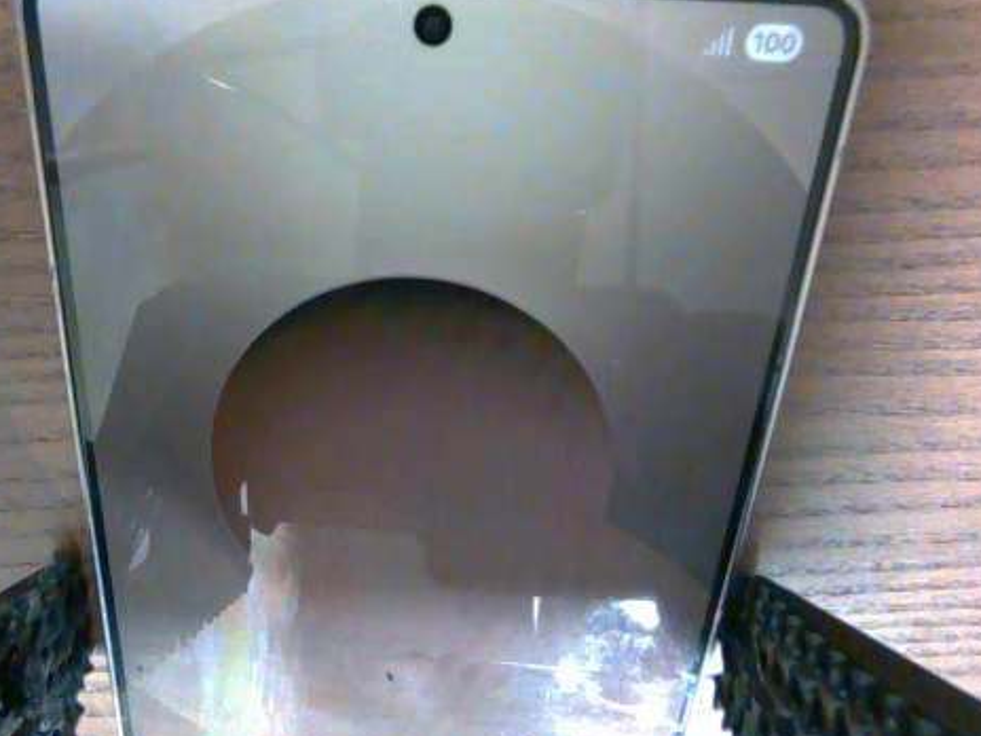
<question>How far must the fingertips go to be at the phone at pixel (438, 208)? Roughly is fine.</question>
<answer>0.06 metres</answer>
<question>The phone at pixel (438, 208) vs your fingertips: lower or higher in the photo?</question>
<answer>higher</answer>
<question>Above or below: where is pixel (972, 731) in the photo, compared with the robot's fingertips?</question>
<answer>below</answer>
